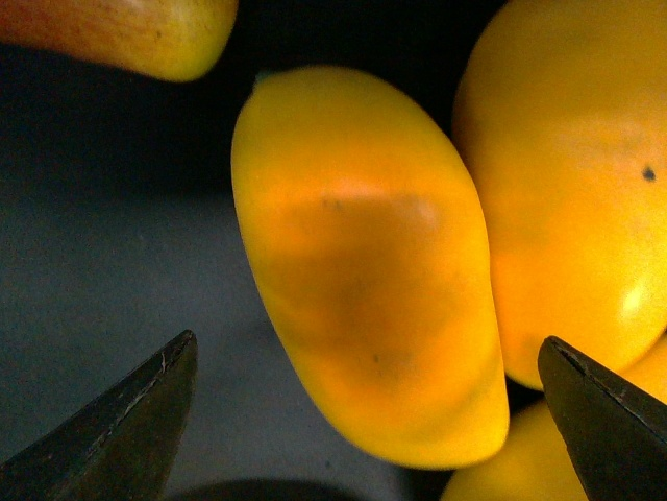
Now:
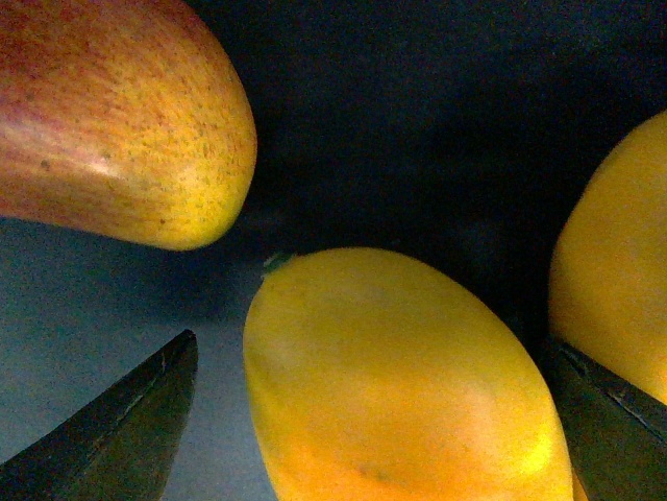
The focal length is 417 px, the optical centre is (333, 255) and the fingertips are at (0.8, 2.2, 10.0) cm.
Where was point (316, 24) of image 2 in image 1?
out of view
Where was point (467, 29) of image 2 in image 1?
out of view
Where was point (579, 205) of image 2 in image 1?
[477, 48]
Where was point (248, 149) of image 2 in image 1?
out of view
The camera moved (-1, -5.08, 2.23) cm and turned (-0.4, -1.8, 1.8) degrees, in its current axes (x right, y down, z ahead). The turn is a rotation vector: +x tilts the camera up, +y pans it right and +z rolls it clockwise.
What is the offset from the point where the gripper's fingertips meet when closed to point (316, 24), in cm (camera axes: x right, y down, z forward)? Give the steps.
Same point in image 1: out of view, so can't triangulate
Depth by eye: about 11.3 cm
Right of the camera = (x - centre x) * depth / focal length = (316 - 333) * 11.3 / 417 = -0.5 cm
Down from the camera = (y - centre y) * depth / focal length = (24 - 255) * 11.3 / 417 = -6.3 cm
Offset = (right, down, depth) - fingertips = (-0.5, -6.3, 11.3) - (0.8, 2.2, 10.0) = (-1.3, -8.5, 1.3) cm
Between the fingers? no
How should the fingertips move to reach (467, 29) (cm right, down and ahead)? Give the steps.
Same point in image 1: out of view, so can't triangulate
Depth by eye: about 11.3 cm
Right of the camera = (x - centre x) * depth / focal length = (467 - 333) * 11.3 / 417 = 3.6 cm
Down from the camera = (y - centre y) * depth / focal length = (29 - 255) * 11.3 / 417 = -6.1 cm
Offset = (right, down, depth) - fingertips = (3.6, -6.1, 11.3) - (0.8, 2.2, 10.0) = (2.8, -8.3, 1.3) cm
Between the fingers? no
